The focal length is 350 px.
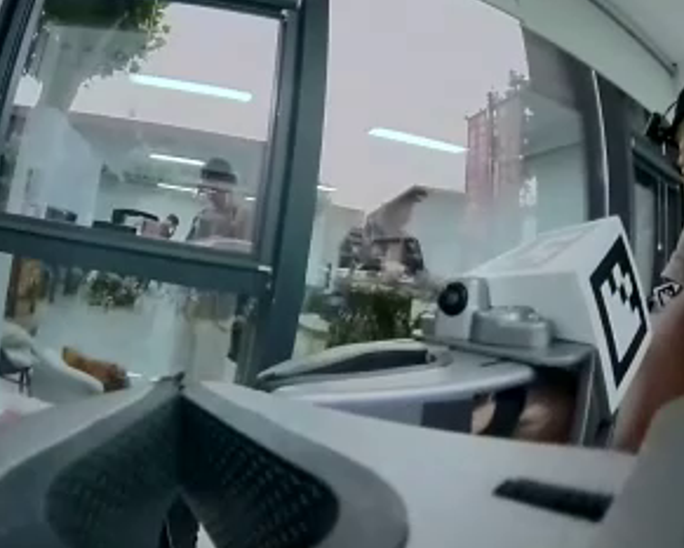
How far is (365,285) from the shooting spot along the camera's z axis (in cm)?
113.1

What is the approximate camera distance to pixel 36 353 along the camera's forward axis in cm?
83.1

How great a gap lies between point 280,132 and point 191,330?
639 millimetres

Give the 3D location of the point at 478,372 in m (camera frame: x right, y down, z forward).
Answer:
(0.054, 0.038, 0.148)

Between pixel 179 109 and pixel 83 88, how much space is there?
28.4cm

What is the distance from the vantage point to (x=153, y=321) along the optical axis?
3.148 feet

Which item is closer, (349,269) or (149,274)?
(149,274)

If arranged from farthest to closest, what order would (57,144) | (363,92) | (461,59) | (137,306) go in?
(461,59), (363,92), (137,306), (57,144)

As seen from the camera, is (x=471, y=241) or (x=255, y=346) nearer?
(x=255, y=346)

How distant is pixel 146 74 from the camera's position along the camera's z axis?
0.76 meters

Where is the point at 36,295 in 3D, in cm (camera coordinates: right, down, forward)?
(-88.0, 10.2, 79.3)

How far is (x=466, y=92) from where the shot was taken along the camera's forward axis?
1240mm

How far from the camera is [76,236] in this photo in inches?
27.13

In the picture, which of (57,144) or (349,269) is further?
(349,269)

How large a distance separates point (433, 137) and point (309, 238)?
0.59 m

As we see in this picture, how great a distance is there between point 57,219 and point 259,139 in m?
0.59

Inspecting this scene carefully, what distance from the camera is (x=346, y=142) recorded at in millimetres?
1039

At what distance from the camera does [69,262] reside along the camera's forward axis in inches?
27.12

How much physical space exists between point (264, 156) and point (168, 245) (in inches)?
14.09

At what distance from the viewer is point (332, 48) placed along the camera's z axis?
0.98 metres

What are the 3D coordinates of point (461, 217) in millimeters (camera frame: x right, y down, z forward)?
(408, -179, 1273)

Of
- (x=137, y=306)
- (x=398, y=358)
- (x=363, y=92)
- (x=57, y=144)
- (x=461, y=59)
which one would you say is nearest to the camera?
(x=398, y=358)

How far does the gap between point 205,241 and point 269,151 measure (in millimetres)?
300
